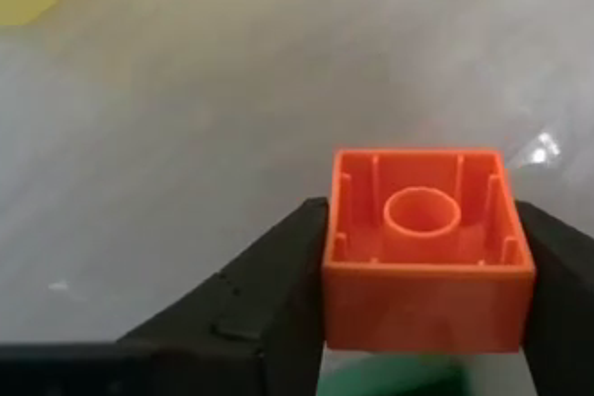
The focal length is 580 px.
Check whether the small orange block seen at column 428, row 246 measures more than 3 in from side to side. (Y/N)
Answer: N
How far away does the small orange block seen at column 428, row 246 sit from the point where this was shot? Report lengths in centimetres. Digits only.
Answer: 9.1
